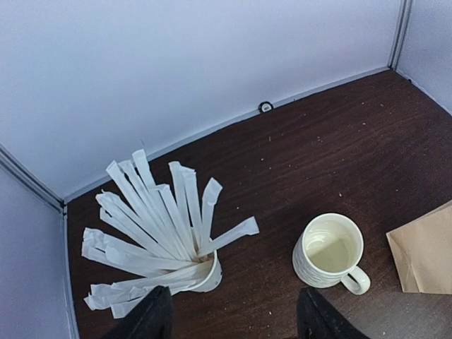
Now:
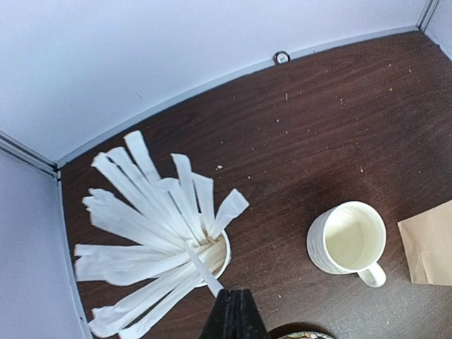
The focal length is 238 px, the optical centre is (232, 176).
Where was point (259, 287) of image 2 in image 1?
[250, 304]
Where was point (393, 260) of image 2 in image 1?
[380, 271]
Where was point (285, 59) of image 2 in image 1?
[269, 108]
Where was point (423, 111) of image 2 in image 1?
[396, 138]
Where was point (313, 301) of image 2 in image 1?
hidden
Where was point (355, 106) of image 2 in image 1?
[331, 142]
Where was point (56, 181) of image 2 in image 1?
[62, 215]
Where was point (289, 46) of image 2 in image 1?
[272, 97]
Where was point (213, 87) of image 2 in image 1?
[206, 135]
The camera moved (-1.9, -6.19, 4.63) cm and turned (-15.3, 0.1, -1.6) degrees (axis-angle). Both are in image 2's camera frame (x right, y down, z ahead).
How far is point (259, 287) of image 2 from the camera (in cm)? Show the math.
In image 1: (250, 304)
Lens distortion: too large to triangulate
Estimated depth ≈ 33.7 cm
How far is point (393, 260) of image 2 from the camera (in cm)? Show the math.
In image 1: (380, 271)
Lens distortion: too large to triangulate
Estimated depth ≈ 31.5 cm
